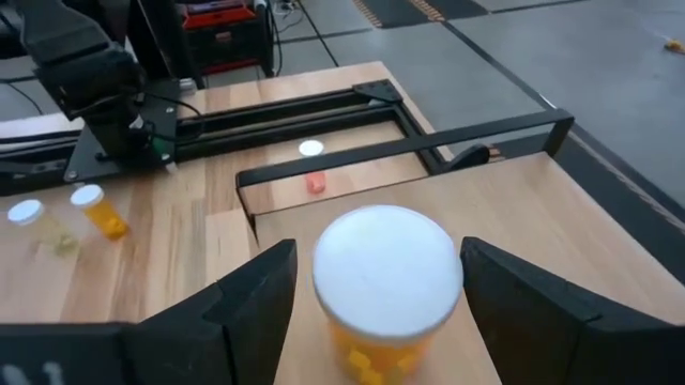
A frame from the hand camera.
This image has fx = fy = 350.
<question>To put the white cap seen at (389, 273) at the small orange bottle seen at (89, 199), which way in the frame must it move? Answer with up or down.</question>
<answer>up</answer>
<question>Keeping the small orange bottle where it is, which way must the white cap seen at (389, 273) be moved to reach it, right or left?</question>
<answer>left</answer>
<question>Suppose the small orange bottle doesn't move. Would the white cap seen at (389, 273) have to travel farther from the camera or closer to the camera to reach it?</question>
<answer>farther</answer>
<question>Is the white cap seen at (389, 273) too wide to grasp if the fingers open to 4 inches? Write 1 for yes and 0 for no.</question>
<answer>0</answer>
